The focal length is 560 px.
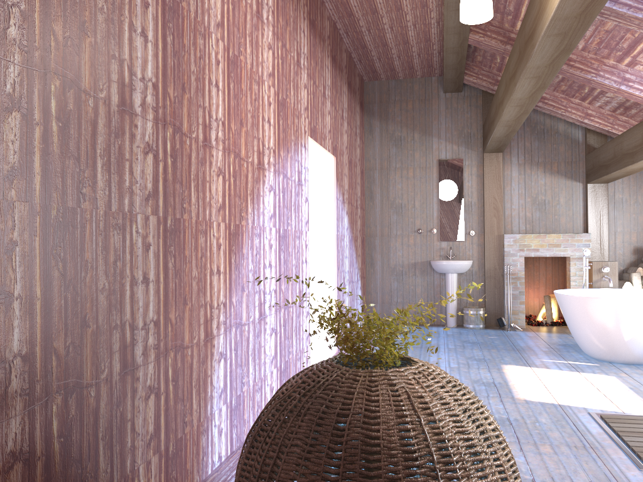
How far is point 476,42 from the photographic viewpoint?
602cm

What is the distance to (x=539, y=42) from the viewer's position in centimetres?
361

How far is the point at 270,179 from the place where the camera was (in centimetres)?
390

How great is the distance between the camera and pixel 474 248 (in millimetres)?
8030

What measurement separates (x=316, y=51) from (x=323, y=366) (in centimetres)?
413

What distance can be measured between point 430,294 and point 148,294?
6.33 meters

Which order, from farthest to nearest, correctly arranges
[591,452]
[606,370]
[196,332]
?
[606,370] → [591,452] → [196,332]

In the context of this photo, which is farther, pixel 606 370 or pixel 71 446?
pixel 606 370

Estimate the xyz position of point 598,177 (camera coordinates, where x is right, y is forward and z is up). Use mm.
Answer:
(3526, 7082, 811)

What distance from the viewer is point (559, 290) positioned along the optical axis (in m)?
6.08

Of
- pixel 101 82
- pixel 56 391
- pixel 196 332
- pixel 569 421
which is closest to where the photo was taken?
pixel 56 391

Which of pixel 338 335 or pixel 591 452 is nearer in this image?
pixel 338 335

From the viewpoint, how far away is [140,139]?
2233mm

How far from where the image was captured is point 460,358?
18.7 ft

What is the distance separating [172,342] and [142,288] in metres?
0.36

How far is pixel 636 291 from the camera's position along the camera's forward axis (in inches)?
241

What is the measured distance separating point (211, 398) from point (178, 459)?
41 cm

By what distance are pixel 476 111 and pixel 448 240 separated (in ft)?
6.27

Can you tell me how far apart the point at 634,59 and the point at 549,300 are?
3761 millimetres

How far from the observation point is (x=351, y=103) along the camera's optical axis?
23.9 ft

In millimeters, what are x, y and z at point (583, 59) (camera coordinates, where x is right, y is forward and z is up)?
(2666, 5663, 1849)

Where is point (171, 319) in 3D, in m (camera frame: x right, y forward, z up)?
(-0.66, 2.47, -0.35)

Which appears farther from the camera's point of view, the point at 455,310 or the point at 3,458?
the point at 455,310
